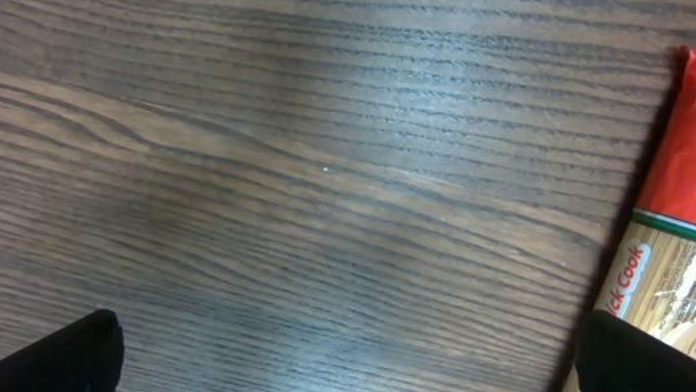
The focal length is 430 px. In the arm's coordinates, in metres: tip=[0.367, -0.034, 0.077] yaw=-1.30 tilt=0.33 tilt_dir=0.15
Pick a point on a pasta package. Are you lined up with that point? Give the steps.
Pasta package: at (688, 261)
Spot straight below the gripper: (333, 236)
Error right in the image ≈ 0.138 m
Error up in the image ≈ -0.004 m
Image right, in the arm's axes = (cos(yaw), sin(yaw)) = (cos(-1.30), sin(-1.30)) = (0.267, -0.964)
Image up, in the arm's axes = (-sin(yaw), cos(yaw)) = (0.964, 0.267)
Move = error right * image right + error up * image up = 0.138 * (0.267, -0.964) + (-0.004) * (0.964, 0.267) = (0.033, -0.134) m
Target = tip + move = (0.367, -0.034) + (0.033, -0.134) = (0.400, -0.168) m
Length of the move = sqrt(0.033^2 + (-0.134)^2) = 0.138 m
Lined up (within 0.02 m)? 0.138 >= 0.02, so no
